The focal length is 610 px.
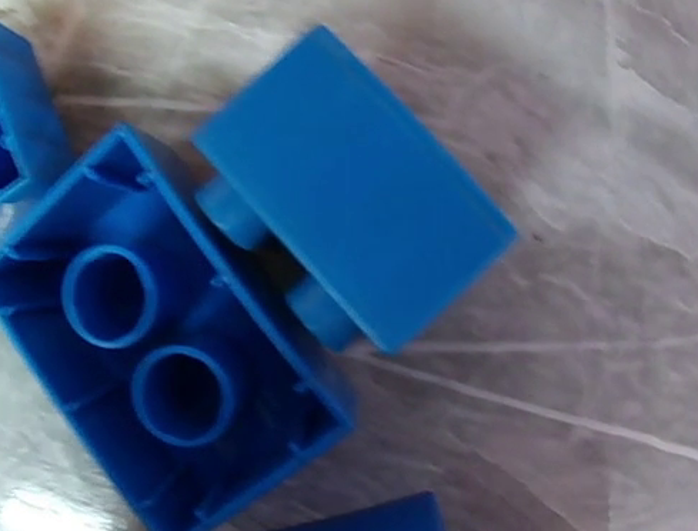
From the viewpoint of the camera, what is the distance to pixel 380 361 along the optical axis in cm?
9.3

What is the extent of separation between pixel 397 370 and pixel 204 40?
6.2 cm

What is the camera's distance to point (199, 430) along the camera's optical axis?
0.242 ft

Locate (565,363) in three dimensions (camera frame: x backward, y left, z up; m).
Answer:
(-0.092, -0.035, -0.015)

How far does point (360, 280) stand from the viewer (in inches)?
2.43

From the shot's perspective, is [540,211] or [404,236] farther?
[540,211]

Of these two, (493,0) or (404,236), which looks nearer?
(404,236)

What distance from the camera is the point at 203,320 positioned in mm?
77

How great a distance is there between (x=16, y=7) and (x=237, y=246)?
0.072m

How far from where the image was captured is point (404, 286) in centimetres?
6.2

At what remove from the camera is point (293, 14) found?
9.3 centimetres

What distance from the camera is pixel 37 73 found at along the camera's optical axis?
89 millimetres

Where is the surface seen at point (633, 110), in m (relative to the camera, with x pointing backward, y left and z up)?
(-0.091, -0.048, 0.026)

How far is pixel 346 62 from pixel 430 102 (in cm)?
3.4

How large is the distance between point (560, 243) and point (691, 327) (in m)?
0.029

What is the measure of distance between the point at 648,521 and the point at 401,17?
0.098m

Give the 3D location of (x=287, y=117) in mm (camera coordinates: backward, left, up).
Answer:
(-62, 6, 15)

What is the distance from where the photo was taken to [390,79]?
0.303ft

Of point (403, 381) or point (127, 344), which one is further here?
point (403, 381)

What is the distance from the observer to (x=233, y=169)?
0.062 m
